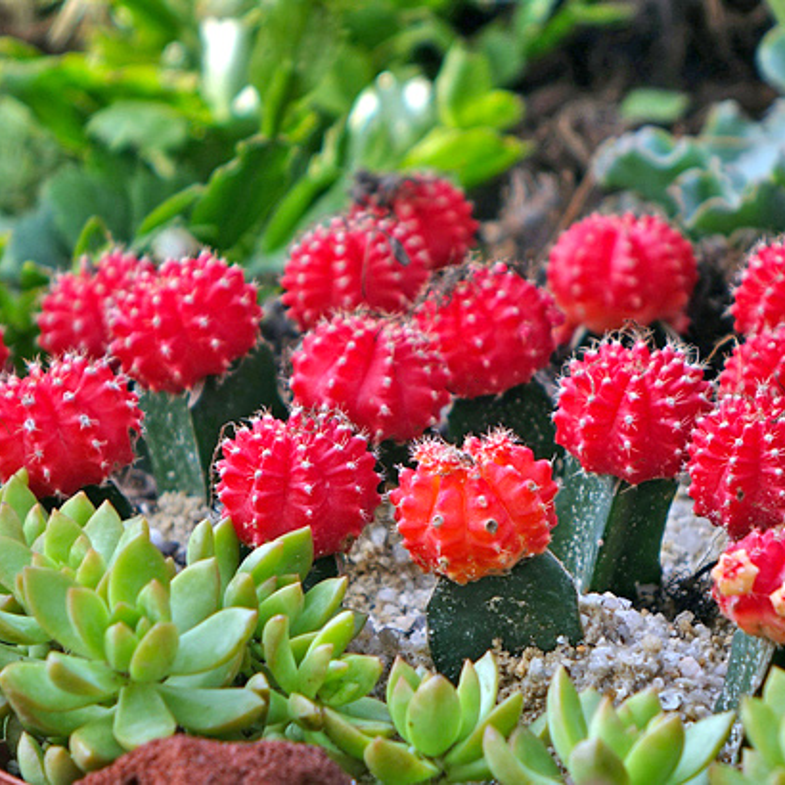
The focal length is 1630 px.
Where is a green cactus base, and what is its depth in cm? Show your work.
Pixel: (502, 613)
Endpoints: (429, 636), (575, 592)
Apparent size = sqrt((575 - 429)^2 + (636 - 592)^2) = 152 px
Actual size: about 4.3 cm
Depth = focal length * actual size / apparent size = 1630 * 4.3 / 152 = 46.1 cm
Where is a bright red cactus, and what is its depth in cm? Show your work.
Pixel: (299, 479)
Endpoints: (217, 471), (376, 487)
Apparent size = sqrt((376 - 217)^2 + (487 - 471)^2) = 160 px
Actual size: about 4.5 cm
Depth = focal length * actual size / apparent size = 1630 * 4.5 / 160 = 45.8 cm
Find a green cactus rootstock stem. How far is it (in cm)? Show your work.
Pixel: (611, 531)
Endpoints: (569, 456), (632, 598)
Apparent size = sqrt((632 - 569)^2 + (598 - 456)^2) = 155 px
Actual size: about 4.7 cm
Depth = focal length * actual size / apparent size = 1630 * 4.7 / 155 = 49.4 cm
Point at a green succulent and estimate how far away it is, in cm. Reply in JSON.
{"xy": [121, 644], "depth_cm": 40.5}
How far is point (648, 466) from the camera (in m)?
0.471
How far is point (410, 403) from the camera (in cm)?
49.8
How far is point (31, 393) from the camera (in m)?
0.488
